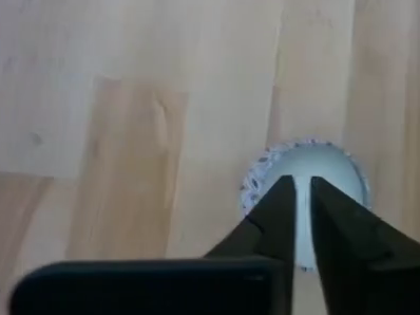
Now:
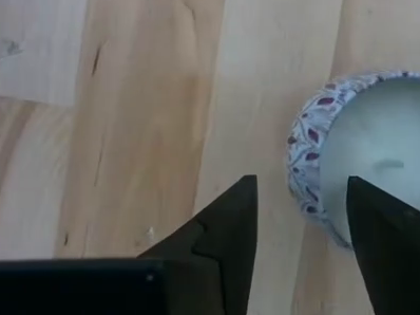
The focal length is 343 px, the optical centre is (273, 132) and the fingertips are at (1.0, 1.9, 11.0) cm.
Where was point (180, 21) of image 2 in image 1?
[156, 114]
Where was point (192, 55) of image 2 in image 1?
[164, 139]
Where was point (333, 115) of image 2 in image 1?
[267, 168]
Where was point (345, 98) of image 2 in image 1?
[275, 157]
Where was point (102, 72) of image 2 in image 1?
[100, 155]
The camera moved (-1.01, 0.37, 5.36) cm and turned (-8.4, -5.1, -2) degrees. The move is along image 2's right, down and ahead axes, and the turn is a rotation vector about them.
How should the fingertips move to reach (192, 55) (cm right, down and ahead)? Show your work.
In image 1: (164, 139)
Lens distortion: small
With the camera's turn undone = (164, 139) rotated by (8.4, 5.1, 2) degrees = (197, 86)
Parallax in y = 86 − 55 = 31 px
Pixels from centre = 86 − 132 = -46 px
Depth = (focal length × move down − pixels from centre × move ahead) ÷ parallax = (343 × 0.37 − (-46) × 5.36) ÷ 31 = (126.91 − (-246.56)) ÷ 31 = 373.47 ÷ 31 = 12.0 cm
Right of the camera = (x − centre x) × depth ÷ focal length = (192 − 273) × 12.0 ÷ 343 = -2.8 cm
Down from the camera = (y − centre y) × depth ÷ focal length = (55 − 132) × 12.0 ÷ 343 = -2.7 cm
Offset = (right, down, depth) − fingertips = (-2.8, -2.7, 12.0) − (1.0, 1.9, 11.0) = (-3.8, -4.6, 1.0) cm
Between the fingers? no
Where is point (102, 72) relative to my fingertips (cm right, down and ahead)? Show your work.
In image 1: (100, 155)
Lens distortion: small
With the camera's turn undone = (100, 155) rotated by (8.4, 5.1, 2) degrees = (137, 99)
Parallax in x = 137 − 102 = 35 px
Pixels from centre = 137 − 273 = -136 px
Depth = (focal length × move right − pixels from centre × move ahead) ÷ parallax = (343 × (-1.01) − (-136) × 5.36) ÷ 35 = (-346.43 − (-728.96)) ÷ 35 = 382.53 ÷ 35 = 10.9 cm
Right of the camera = (x − centre x) × depth ÷ focal length = (102 − 273) × 10.9 ÷ 343 = -5.4 cm
Down from the camera = (y − centre y) × depth ÷ focal length = (72 − 132) × 10.9 ÷ 343 = -1.9 cm
Offset = (right, down, depth) − fingertips = (-5.4, -1.9, 10.9) − (1.0, 1.9, 11.0) = (-6.4, -3.8, -0.1) cm
Between the fingers? no
